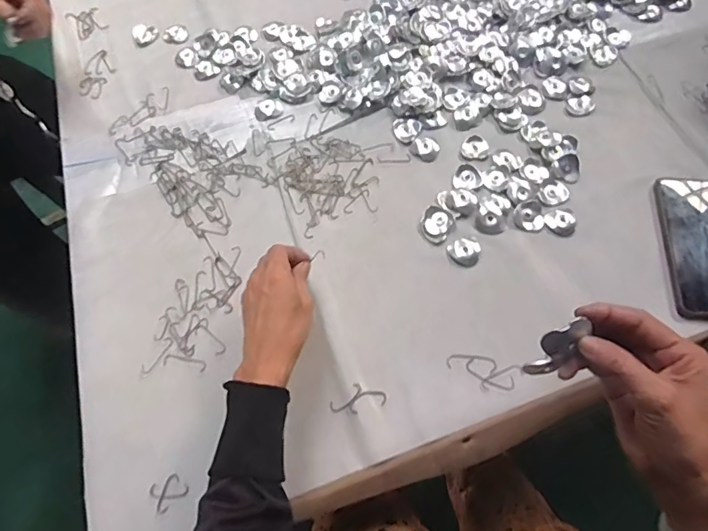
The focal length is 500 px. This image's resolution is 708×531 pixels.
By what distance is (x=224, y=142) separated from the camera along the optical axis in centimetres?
65.8

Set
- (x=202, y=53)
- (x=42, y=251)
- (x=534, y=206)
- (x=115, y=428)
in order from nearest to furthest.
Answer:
(x=115, y=428) < (x=534, y=206) < (x=202, y=53) < (x=42, y=251)

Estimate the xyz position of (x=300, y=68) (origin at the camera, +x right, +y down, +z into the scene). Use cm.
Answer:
(-7.4, -28.0, 69.2)

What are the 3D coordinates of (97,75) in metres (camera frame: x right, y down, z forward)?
(-0.372, -0.278, 0.724)

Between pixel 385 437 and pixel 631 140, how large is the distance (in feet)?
1.54

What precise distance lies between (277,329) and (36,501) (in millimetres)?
1363

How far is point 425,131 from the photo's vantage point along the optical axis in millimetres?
647

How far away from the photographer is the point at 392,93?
65.8cm

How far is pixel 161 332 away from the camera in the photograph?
56.6 cm

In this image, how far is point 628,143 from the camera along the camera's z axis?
61.1 cm

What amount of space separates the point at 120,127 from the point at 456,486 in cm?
72.4

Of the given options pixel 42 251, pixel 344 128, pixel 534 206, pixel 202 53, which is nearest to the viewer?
pixel 534 206

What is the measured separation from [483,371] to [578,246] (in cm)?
18.6

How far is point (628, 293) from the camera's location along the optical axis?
540 millimetres

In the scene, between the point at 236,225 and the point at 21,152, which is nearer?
the point at 236,225

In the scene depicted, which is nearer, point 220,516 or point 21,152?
point 220,516

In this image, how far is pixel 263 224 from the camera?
60.8 centimetres

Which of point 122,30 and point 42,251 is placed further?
point 42,251

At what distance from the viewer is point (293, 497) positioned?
1.542ft

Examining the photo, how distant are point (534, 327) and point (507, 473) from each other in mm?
312

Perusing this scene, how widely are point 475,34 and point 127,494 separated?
2.282 feet

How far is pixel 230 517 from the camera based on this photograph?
0.38 meters

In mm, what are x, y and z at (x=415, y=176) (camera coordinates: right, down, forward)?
(78, -113, 619)
